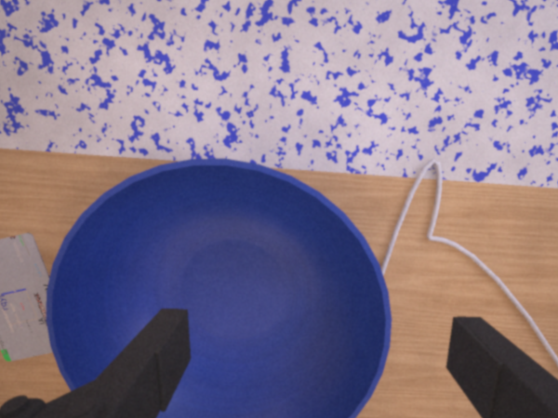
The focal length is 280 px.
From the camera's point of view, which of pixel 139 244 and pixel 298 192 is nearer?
pixel 298 192

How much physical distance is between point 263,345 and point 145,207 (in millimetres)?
119

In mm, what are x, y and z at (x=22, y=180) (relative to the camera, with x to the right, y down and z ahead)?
(-162, -18, 181)

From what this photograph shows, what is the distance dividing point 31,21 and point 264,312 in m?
0.223

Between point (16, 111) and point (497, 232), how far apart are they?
12.17 inches

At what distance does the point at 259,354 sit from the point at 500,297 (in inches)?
6.58

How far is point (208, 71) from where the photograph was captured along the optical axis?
0.551ft

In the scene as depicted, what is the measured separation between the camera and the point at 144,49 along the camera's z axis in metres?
0.166

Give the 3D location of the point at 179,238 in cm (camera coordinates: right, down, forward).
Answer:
(-6.3, 1.8, 17.9)

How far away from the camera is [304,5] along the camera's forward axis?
0.161m

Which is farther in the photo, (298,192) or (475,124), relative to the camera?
(475,124)

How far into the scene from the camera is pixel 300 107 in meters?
0.171

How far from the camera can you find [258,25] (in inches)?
6.42

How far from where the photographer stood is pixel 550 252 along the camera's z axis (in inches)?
7.22

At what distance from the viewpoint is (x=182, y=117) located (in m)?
0.173

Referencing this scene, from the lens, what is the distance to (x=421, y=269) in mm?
187
